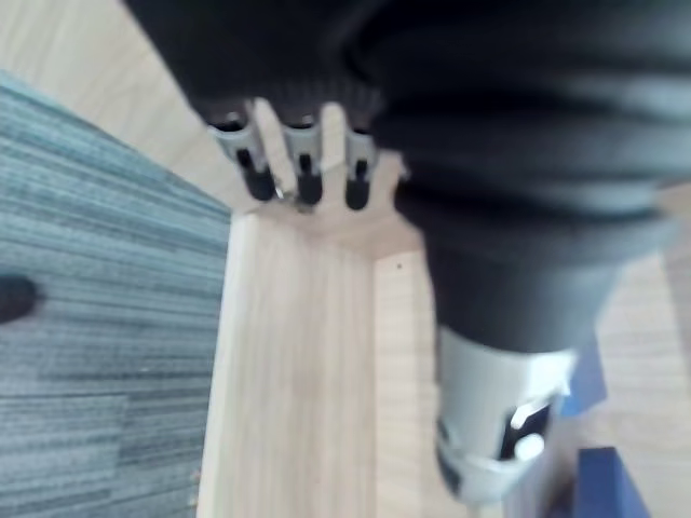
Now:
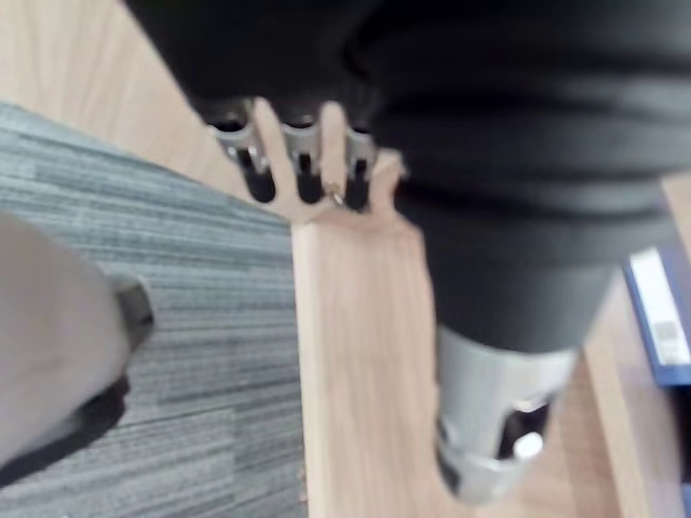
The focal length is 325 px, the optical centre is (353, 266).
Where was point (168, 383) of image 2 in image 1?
[54, 358]
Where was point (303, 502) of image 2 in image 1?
[192, 506]
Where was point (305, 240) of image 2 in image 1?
[243, 230]
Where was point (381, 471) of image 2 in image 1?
[283, 479]
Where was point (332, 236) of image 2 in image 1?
[272, 232]
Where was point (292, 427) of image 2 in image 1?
[193, 425]
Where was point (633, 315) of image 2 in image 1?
hidden
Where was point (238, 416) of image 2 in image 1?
[131, 404]
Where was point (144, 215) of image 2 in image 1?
[62, 172]
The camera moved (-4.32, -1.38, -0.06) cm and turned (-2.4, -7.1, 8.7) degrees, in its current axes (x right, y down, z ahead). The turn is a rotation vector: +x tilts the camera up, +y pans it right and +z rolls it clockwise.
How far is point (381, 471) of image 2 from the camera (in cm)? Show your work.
Match in image 1: (283, 479)
Lens distortion: small
Without the rotation = (283, 479) rotated by (2.4, 7.1, -8.7) degrees = (356, 462)
Disparity in x = 356 - 381 = -25 px
Pixels from centre = 356 - 353 = 3 px
Depth = (focal length * move right - pixels from centre * move ahead) / disparity = (325 * (-4.32) - 3 * (-0.06)) / (-25) = (-1404 - (-0.18)) / (-25) = -1403.82 / (-25) = 56.2 cm
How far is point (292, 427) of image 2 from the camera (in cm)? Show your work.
Match in image 1: (193, 425)
Lens distortion: small
Without the rotation = (193, 425) rotated by (2.4, 7.1, -8.7) degrees = (266, 420)
Disparity in x = 266 - 292 = -26 px
Pixels from centre = 266 - 353 = -87 px
Depth = (focal length * move right - pixels from centre * move ahead) / disparity = (325 * (-4.32) - (-87) * (-0.06)) / (-26) = (-1404 - 5.22) / (-26) = -1409.22 / (-26) = 54.2 cm
